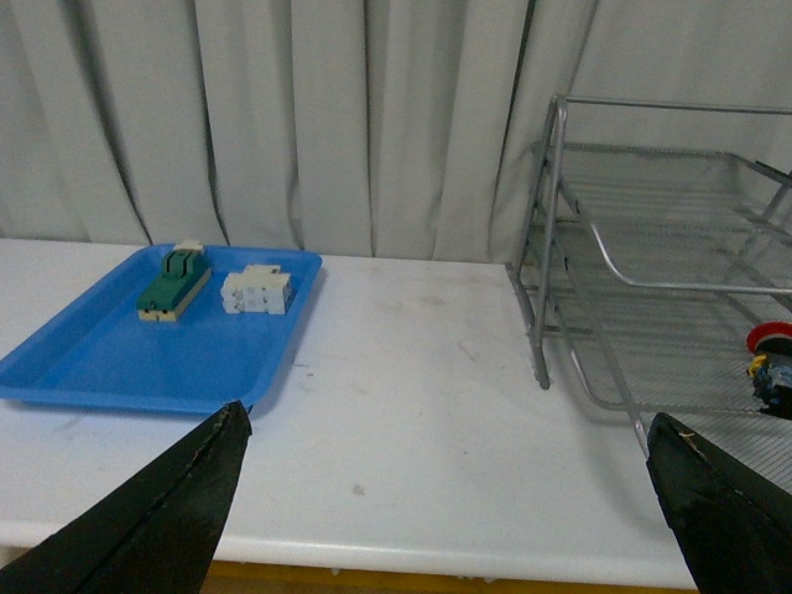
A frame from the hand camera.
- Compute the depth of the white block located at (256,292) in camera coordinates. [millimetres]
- 592 mm
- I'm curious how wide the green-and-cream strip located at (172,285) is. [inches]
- 2.1 in
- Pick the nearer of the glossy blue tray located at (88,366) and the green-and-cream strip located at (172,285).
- The glossy blue tray
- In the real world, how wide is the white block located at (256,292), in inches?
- 3.2 in
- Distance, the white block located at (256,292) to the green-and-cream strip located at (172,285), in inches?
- 4.3 in
